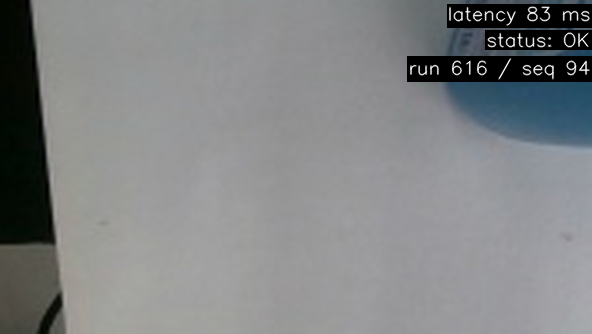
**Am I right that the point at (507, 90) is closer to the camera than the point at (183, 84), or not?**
yes

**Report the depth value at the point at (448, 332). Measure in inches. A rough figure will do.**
12

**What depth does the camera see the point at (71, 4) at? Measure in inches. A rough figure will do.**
10

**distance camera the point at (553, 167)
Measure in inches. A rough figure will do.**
12

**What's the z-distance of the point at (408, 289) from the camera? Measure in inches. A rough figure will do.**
12

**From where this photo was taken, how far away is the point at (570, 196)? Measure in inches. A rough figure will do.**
12

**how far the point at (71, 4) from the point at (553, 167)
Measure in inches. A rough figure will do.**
8

